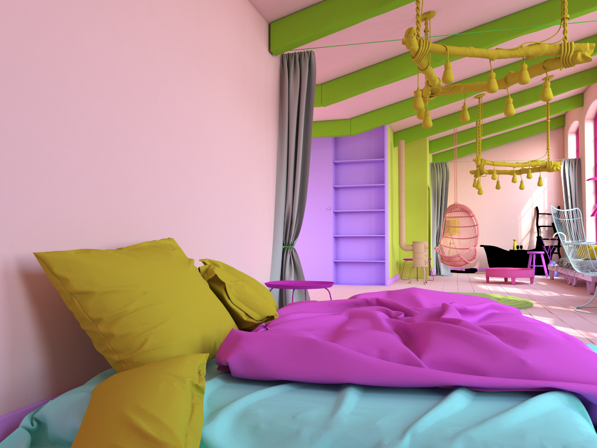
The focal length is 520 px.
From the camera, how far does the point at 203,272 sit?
2792mm

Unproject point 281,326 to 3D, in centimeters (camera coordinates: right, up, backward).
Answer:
(-8, -47, -251)

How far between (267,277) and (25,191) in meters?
2.98

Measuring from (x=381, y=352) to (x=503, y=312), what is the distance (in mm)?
1325

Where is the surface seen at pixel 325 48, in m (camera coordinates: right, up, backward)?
(0.30, 2.07, -5.92)

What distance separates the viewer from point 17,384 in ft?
6.96

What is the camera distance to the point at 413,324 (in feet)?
7.59

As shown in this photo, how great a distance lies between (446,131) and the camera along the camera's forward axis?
11885mm

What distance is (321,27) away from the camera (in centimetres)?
488

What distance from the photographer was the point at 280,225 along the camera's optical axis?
5.15 meters

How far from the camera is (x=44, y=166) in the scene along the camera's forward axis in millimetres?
2271

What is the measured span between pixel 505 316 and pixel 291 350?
1.38 meters

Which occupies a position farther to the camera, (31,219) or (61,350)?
(61,350)

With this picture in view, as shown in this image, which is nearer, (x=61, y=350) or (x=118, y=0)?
(x=61, y=350)

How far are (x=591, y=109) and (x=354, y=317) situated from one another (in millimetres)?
10791

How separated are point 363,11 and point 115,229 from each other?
3.26 meters

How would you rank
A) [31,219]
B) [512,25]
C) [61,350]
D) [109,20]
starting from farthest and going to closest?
[512,25] → [109,20] → [61,350] → [31,219]

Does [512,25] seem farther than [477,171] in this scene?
No

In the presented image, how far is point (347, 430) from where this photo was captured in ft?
5.53

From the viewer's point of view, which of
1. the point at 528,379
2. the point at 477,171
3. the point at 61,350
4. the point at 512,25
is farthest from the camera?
the point at 477,171

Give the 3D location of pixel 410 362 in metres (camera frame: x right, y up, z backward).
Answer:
(0.43, -0.51, -1.99)

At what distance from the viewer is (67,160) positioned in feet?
7.92

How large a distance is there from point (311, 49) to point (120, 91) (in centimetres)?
350
